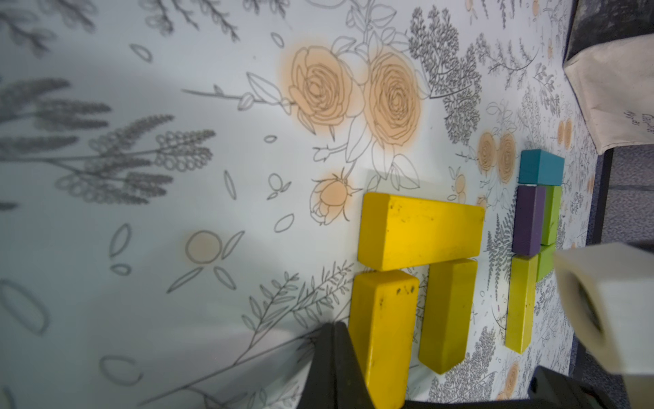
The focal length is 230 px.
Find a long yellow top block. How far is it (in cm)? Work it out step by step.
Location: (450, 286)
Edges: (439, 373), (454, 260)
Size in pixels = √((454 − 439)² + (373 − 260)²) = 114 px
Actual size ≈ 6.1 cm
Depth = focal length × actual size ÷ size in pixels = 230 × 6.1 ÷ 114 = 12.3 cm
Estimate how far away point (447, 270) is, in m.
0.130
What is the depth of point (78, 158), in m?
0.051
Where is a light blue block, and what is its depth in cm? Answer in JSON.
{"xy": [541, 165], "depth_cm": 20.7}
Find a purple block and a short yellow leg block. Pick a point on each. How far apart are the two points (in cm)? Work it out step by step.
Purple block: pixel (530, 202), depth ≈ 20.9 cm
Short yellow leg block: pixel (414, 232), depth ≈ 10.2 cm
Difference in the image plane ≈ 14.5 cm
Depth difference = 20.9 − 10.2 = 10.7 cm
Total distance = √(difference in the image plane² + depth difference²) = √(14.5² + 10.7²) = 18.0 cm
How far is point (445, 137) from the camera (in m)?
0.137
